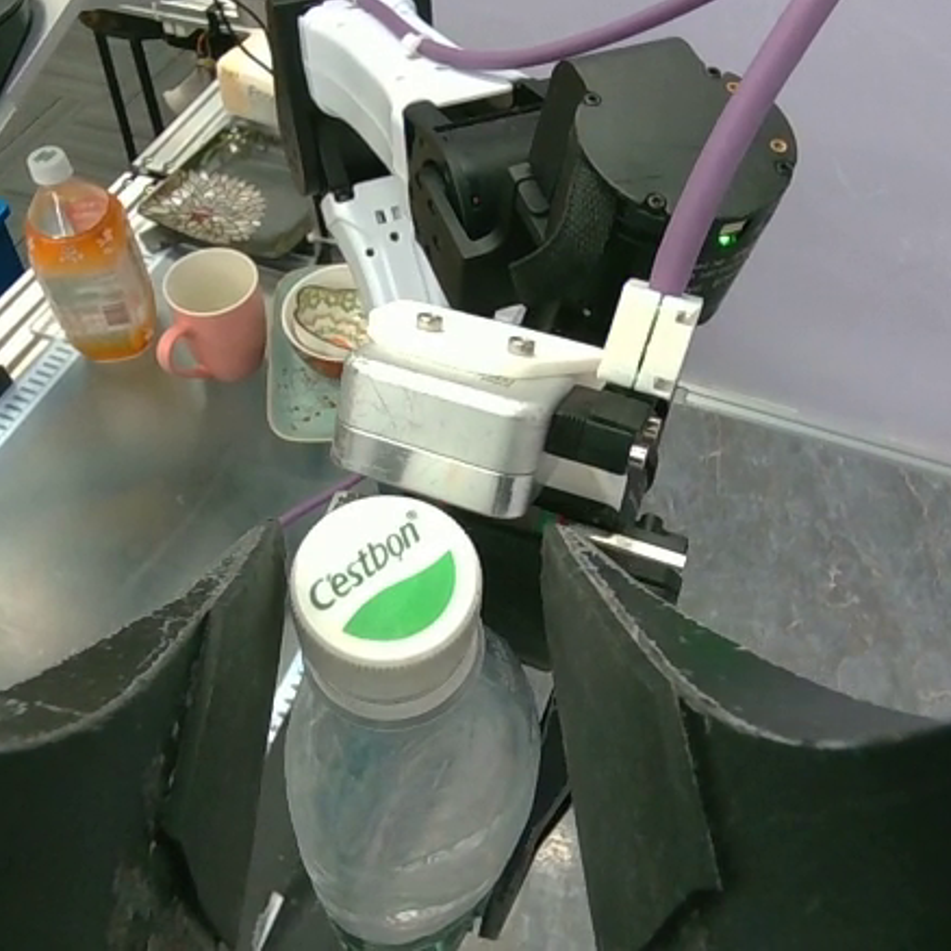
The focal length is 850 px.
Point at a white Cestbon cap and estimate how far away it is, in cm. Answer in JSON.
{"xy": [383, 572], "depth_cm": 13.9}
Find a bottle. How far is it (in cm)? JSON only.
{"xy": [413, 739], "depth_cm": 14.6}
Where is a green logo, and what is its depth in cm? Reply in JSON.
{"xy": [409, 604], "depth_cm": 13.5}
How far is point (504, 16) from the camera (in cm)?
64.6
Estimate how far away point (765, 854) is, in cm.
5.5
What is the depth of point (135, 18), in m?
1.278
